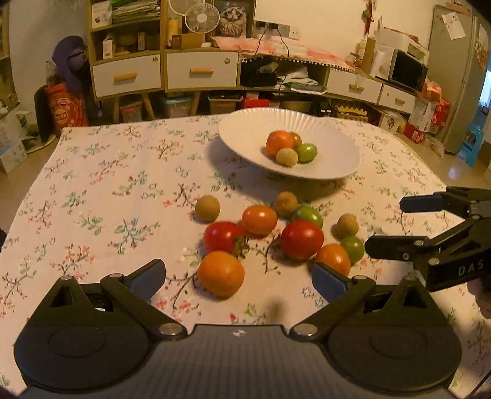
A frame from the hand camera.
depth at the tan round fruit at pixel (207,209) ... 23 cm
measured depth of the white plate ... 34 cm
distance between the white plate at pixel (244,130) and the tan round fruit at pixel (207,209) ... 17 cm
